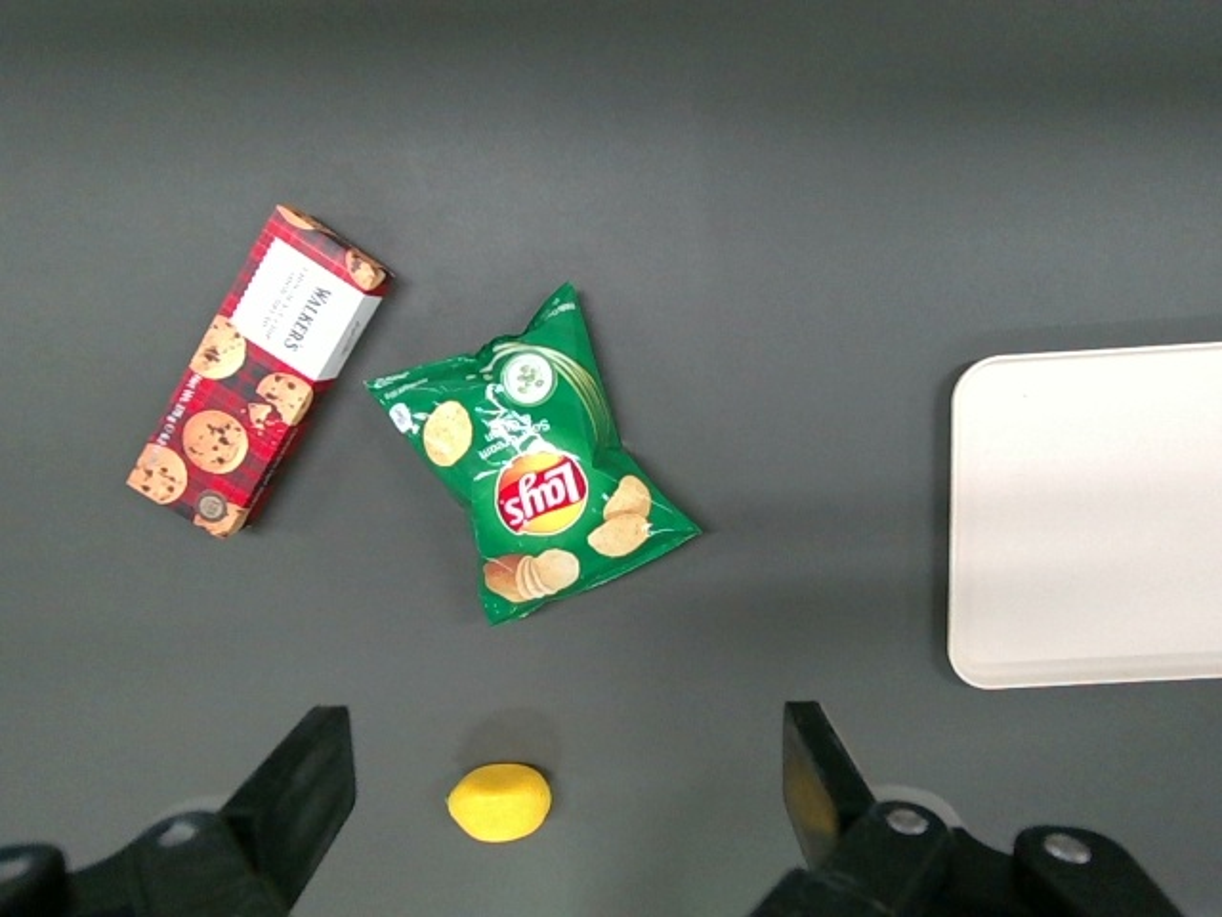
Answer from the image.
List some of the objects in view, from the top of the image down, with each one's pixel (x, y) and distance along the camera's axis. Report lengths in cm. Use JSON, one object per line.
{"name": "red cookie box", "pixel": [302, 297], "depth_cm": 48.4}
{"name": "green chip bag", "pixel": [522, 430], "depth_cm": 49.7}
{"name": "white tray", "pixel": [1087, 486], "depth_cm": 54.9}
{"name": "yellow lemon", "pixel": [503, 801], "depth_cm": 55.7}

